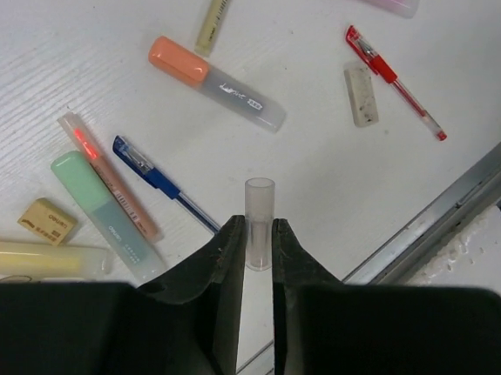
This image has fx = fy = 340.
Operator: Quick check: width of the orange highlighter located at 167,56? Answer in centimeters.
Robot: Best guess: 2.3 cm.
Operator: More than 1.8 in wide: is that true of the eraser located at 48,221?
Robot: no
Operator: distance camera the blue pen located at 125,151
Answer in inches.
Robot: I'd say 10.5 in.
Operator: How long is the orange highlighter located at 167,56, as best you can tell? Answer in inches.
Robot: 4.7 in, roughly.
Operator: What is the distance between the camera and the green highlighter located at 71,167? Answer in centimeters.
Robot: The depth is 24.7 cm.
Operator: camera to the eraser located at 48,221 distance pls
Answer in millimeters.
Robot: It's about 251 mm away.
